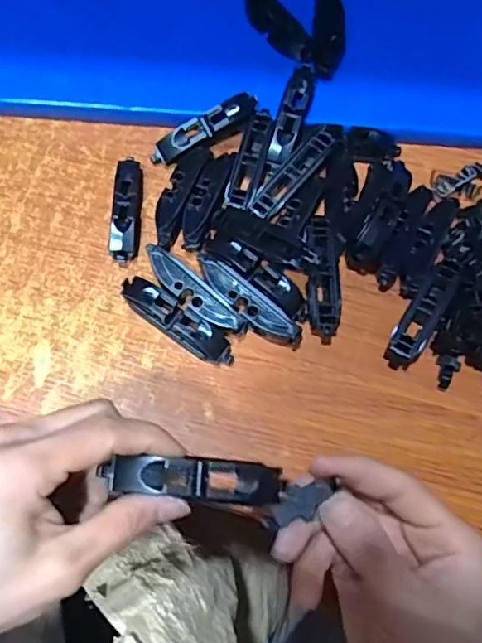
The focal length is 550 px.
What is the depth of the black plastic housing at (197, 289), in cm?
35.2
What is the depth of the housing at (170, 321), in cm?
34.5
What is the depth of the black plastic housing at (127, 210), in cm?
37.5
